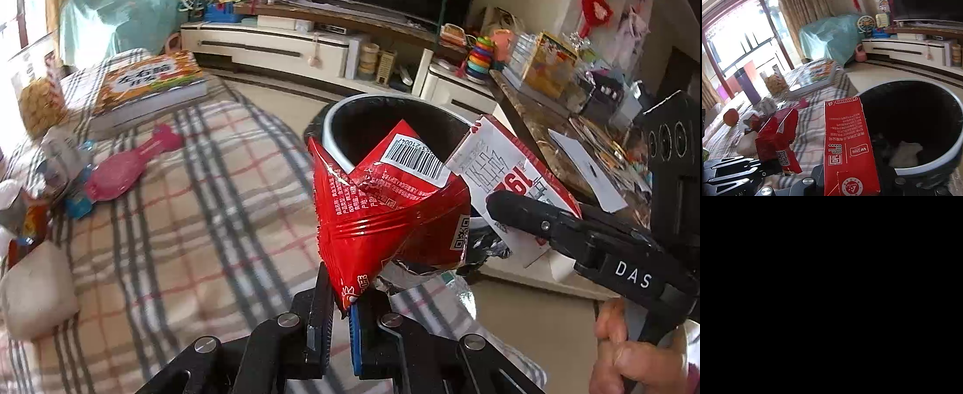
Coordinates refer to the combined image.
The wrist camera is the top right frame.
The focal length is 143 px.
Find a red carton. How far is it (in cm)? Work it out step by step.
Location: (849, 143)
Edge pixels: (824, 157), (872, 149)
Span in the image = √((872 - 824)² + (157 - 149)²) = 49 px
Physical span ≈ 3.1 cm
Depth = focal length · physical span / span in the image = 143 · 3.1 / 49 = 9.0 cm
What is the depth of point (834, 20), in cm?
183.1
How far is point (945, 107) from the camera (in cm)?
21.2
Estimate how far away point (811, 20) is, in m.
2.15
